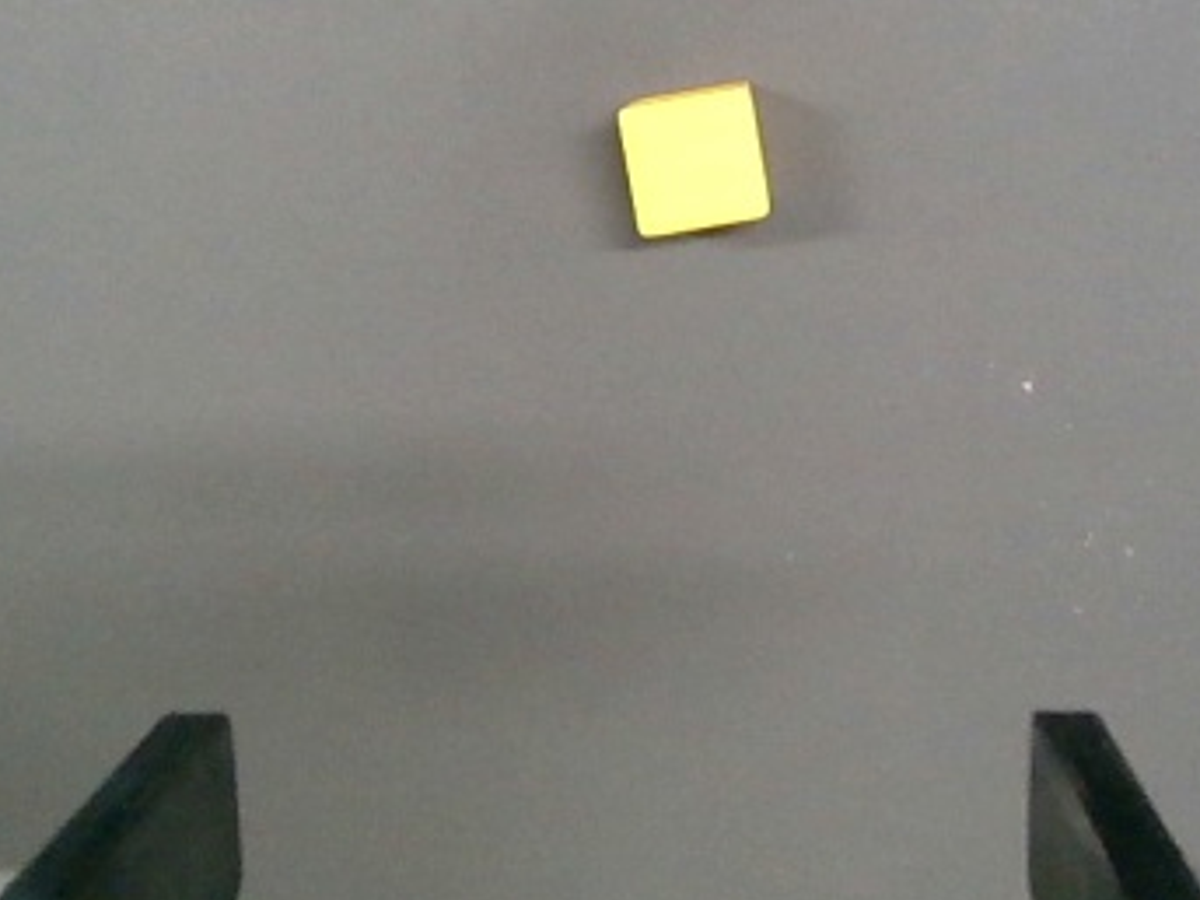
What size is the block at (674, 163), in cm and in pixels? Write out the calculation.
Physical span ~ 5.1 cm
Edge pixels: (626, 172), (761, 148)
Apparent span = sqrt((761 - 626)**2 + (172 - 148)**2) = 137 px
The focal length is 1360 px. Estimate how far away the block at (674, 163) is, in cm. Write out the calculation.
Depth = focal length * physical span / apparent span = 1360 * 5.1 / 137 = 50.6 cm
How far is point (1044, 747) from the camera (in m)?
0.14
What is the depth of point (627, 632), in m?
0.60
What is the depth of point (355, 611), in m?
0.60
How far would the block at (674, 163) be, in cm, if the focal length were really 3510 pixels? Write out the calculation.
Depth = focal length * physical span / apparent span = 3510 * 5.1 / 137 = 130.7 cm
